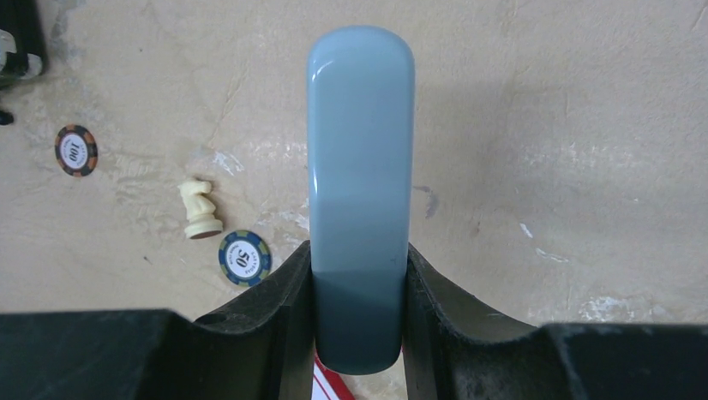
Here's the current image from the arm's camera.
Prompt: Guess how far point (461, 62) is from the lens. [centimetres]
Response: 20.1 cm

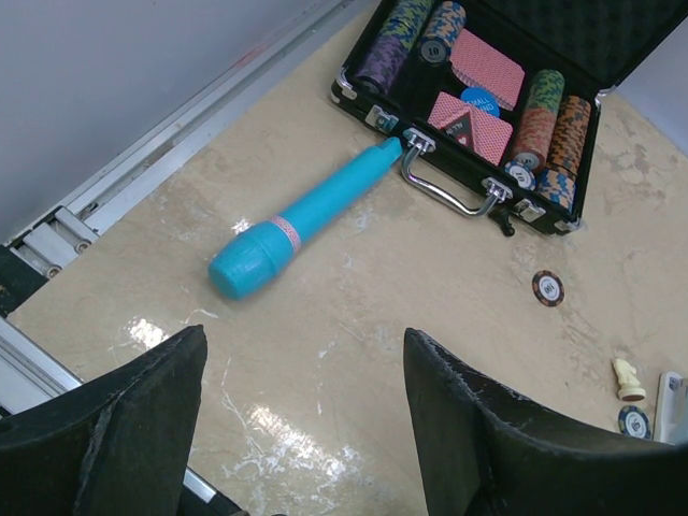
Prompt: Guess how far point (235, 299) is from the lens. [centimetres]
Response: 35.3 cm

